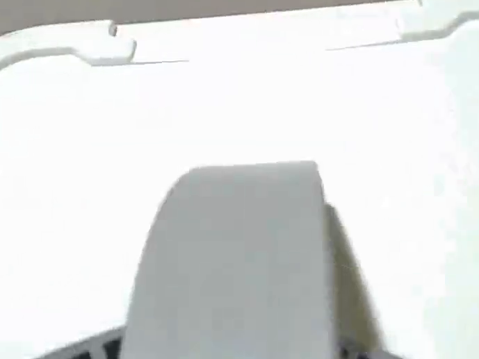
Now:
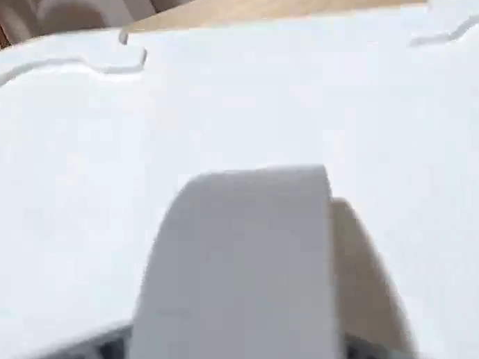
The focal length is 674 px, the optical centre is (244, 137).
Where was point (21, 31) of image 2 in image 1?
out of view
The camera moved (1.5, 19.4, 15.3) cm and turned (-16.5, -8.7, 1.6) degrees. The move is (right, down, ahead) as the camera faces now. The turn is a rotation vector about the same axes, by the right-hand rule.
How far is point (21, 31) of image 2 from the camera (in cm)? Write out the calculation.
Match in image 1: out of view, so can't triangulate
Estimated depth ≈ 127.1 cm
